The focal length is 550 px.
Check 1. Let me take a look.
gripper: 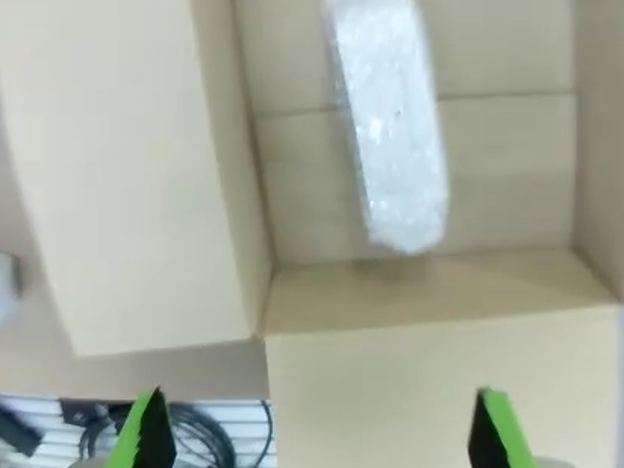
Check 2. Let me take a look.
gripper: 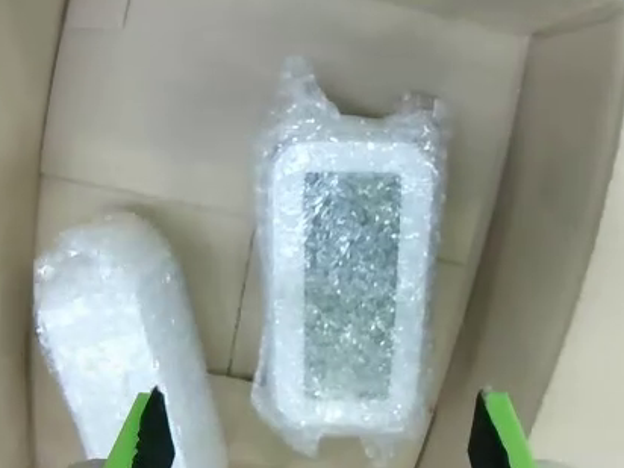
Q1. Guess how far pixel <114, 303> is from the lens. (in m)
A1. Its depth is about 0.21 meters.

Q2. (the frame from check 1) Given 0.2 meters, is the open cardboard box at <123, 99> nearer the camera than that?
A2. No.

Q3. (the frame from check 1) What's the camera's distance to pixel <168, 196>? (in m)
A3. Its depth is about 0.31 meters.

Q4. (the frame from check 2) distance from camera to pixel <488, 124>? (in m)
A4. Roughly 0.28 meters from the viewpoint.

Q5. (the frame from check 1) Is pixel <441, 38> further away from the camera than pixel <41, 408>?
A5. No.

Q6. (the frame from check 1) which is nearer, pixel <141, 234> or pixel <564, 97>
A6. Pixel <141, 234> is in front.

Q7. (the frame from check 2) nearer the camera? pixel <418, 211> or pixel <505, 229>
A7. It's pixel <418, 211>.

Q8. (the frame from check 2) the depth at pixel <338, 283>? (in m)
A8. Somewhere near 0.24 meters.

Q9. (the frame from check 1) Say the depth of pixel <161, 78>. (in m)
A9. About 0.28 meters from the camera.

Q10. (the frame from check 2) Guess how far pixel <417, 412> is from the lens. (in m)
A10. About 0.26 meters from the camera.

